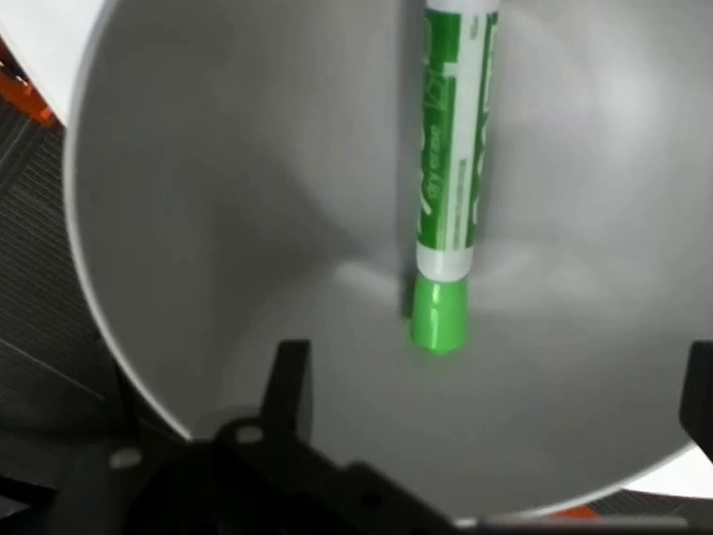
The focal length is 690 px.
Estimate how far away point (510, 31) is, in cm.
18.7
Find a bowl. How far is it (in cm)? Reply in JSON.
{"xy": [662, 231], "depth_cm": 19.8}
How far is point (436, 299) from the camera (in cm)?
21.0
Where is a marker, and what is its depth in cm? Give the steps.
Pixel: (454, 149)
Opposite edges: (421, 146), (483, 152)
Apparent size = sqrt((483 - 421)^2 + (152 - 146)^2) = 62 px
Actual size ≈ 1.7 cm
Depth = focal length * actual size / apparent size = 690 * 1.7 / 62 = 18.9 cm
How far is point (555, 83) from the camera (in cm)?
19.3
